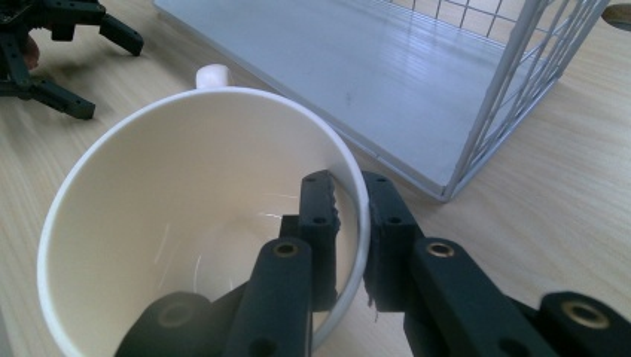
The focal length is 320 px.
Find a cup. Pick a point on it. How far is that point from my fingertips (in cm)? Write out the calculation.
Where the fingertips would meet: pixel (340, 197), depth ≈ 11.2 cm
Cup: pixel (177, 192), depth ≈ 16.1 cm
Ahead = object depth - fingertip depth = 16.1 - 11.2 = 4.9 cm
Right of the fingertips ≈ -7.7 cm
Down from the fingertips ≈ 0.1 cm
Straight-line distance = √(ahead² + right² + down²) = √(4.9² + (-7.7)² + 0.1²) = 9.1 cm
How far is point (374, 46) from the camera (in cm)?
28.3
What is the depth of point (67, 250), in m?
0.09
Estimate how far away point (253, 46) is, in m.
0.30
